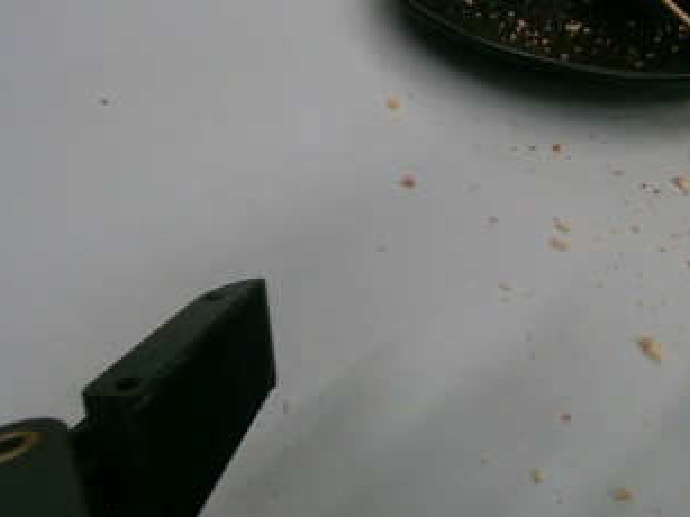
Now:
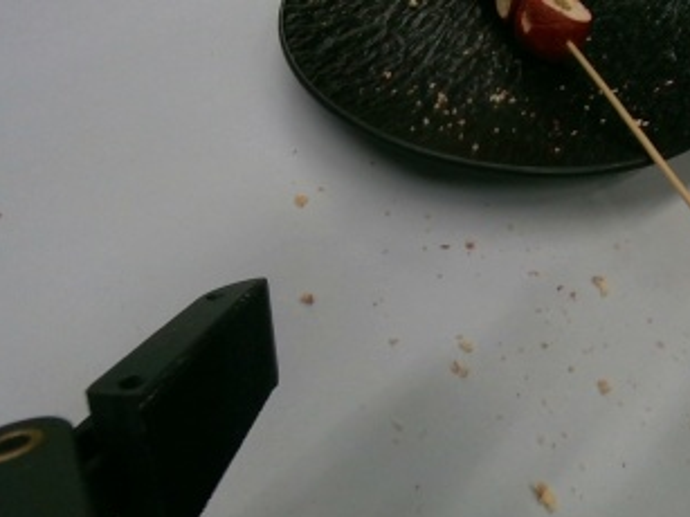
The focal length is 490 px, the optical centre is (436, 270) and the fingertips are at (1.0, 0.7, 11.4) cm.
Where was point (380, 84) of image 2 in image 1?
[465, 7]
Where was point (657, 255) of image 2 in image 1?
out of view
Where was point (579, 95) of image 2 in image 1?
[648, 31]
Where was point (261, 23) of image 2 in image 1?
out of view
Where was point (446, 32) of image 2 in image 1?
out of view
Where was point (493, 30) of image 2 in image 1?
out of view
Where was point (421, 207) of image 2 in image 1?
[506, 116]
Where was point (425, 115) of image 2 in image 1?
[512, 33]
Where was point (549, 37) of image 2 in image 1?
out of view
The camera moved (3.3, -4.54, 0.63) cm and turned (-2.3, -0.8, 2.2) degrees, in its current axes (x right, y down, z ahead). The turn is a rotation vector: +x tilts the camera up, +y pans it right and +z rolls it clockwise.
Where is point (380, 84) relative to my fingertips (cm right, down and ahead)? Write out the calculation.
Match in image 1: (465, 7)
Lens distortion: small
With the camera's turn undone = (465, 7) rotated by (2.3, 0.8, -2.2) degrees = (462, -20)
Shift in y = -20 − 84 = -104 px
Pixels from centre = -20 − 270 = -290 px
Depth = (focal length × move down − pixels from centre × move ahead) / shift = (490 × (-4.54) − (-290) × 0.63) / (-104) = (-2224.6 − (-182.7)) / (-104) = -2041.9 / (-104) = 19.6 cm
Right of the camera = (x − centre x) × depth / focal length = (380 − 436) × 19.6 / 490 = -2.2 cm
Down from the camera = (y − centre y) × depth / focal length = (84 − 270) × 19.6 / 490 = -7.4 cm
From the fingertips = (right, down, depth) − fingertips = (-2.2, -7.4, 19.6) − (1.0, 0.7, 11.4) = (-3.2, -8.1, 8.2) cm
If I closed now, would that point be between the fingertips? no
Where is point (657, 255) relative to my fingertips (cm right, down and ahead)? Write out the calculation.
Match in image 1: out of view, so can't triangulate
Estimated depth ≈ 17.2 cm
Right of the camera = (x − centre x) × depth / focal length = (657 − 436) × 17.2 / 490 = 7.8 cm
Down from the camera = (y − centre y) × depth / focal length = (255 − 270) × 17.2 / 490 = -0.5 cm
From the fingertips = (right, down, depth) − fingertips = (7.8, -0.5, 17.2) − (1.0, 0.7, 11.4) = (6.8, -1.2, 5.8) cm
If I closed now, would that point be between the fingertips? no
